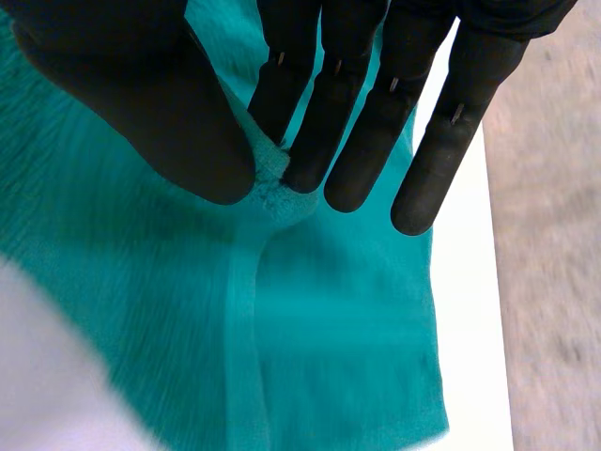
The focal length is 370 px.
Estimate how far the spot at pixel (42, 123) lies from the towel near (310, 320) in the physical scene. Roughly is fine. 16 cm
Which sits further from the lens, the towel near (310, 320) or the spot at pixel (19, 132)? the towel near (310, 320)
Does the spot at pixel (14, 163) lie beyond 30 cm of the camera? no
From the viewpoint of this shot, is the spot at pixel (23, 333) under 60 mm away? no
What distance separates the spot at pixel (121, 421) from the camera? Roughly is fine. 13 cm
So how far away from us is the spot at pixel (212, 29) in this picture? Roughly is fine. 20 cm
